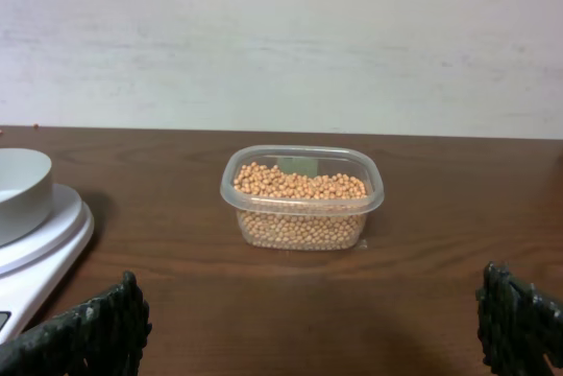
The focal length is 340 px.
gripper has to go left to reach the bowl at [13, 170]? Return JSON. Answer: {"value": true}
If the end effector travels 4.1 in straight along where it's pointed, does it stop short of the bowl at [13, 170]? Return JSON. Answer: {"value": true}
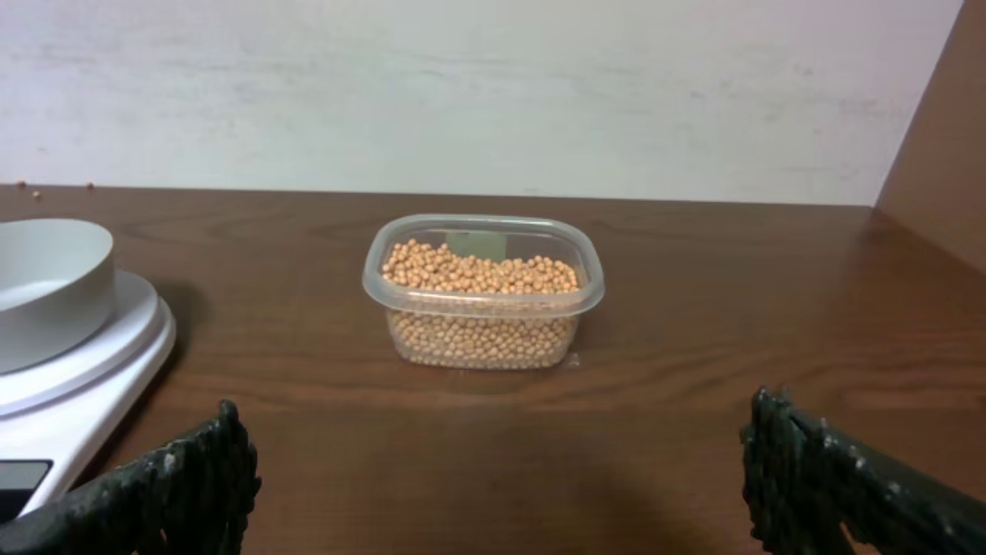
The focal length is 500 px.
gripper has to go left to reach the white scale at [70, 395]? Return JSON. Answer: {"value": true}
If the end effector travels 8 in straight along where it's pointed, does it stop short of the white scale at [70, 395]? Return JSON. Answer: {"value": false}
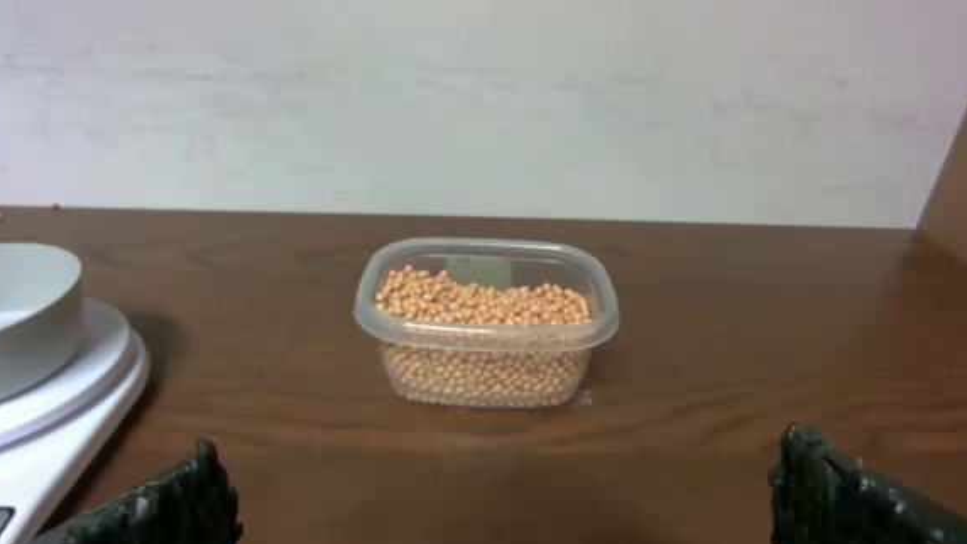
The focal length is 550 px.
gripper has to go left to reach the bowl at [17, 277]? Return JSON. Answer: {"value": true}
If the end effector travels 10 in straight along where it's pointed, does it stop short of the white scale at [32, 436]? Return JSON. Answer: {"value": false}
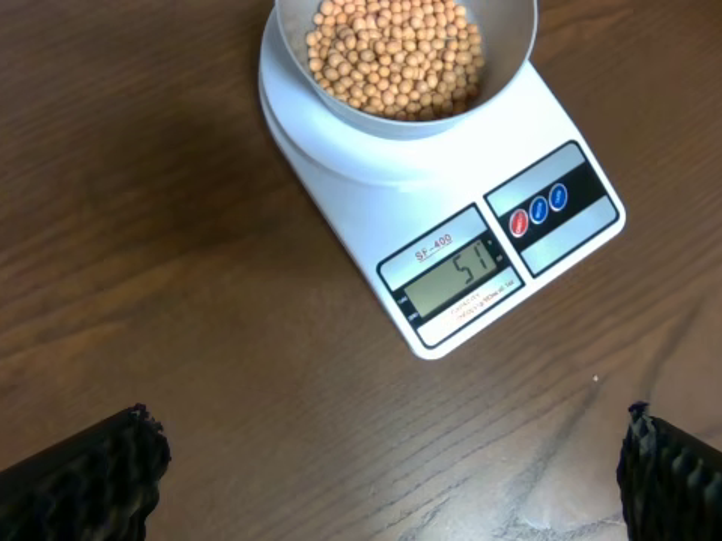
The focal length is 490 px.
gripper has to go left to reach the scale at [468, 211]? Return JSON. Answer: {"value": false}
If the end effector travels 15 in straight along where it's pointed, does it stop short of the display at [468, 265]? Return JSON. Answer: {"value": false}
